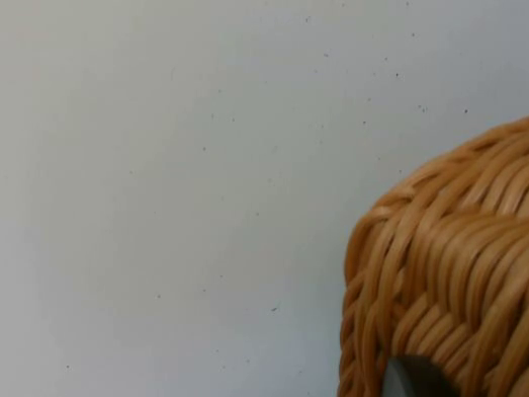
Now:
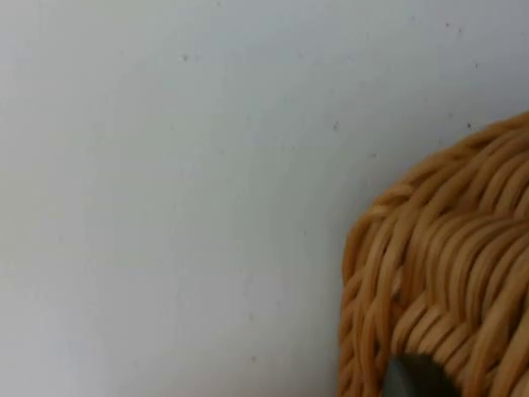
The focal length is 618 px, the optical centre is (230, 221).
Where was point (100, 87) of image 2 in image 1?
out of view
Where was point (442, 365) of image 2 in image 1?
on the gripper
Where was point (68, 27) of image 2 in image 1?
out of view
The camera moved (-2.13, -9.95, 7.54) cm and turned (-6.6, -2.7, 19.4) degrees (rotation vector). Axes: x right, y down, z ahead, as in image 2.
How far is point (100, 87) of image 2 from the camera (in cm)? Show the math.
In image 1: out of view, so can't triangulate
Depth by eye ≈ 14.3 cm
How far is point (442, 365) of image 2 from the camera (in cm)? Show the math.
In image 1: it moves with the camera, so can't triangulate
Depth by eye ≈ 11.4 cm
